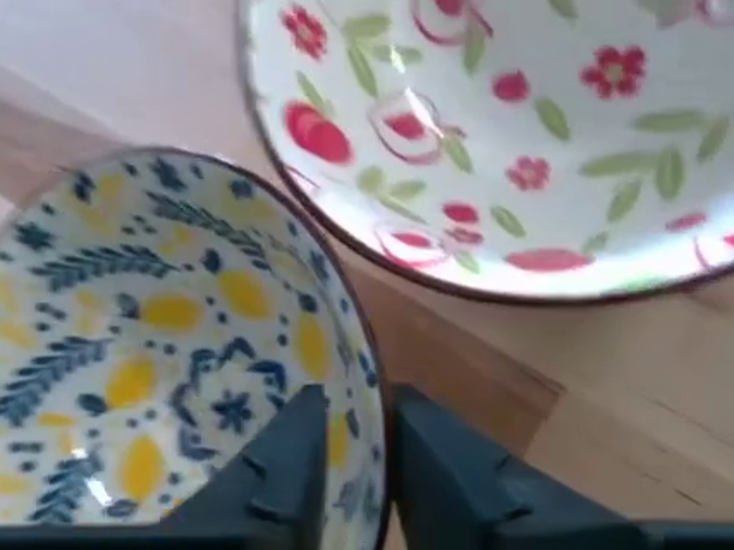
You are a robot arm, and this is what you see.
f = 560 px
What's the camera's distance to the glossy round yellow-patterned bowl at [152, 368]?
165 mm or so.
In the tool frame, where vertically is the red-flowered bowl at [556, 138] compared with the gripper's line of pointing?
47 mm up.
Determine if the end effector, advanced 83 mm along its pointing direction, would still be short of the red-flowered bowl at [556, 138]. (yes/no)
No
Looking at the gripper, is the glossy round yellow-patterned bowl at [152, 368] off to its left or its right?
Left, no doubt.
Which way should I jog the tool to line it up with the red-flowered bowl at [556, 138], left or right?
Right for the red-flowered bowl at [556, 138].
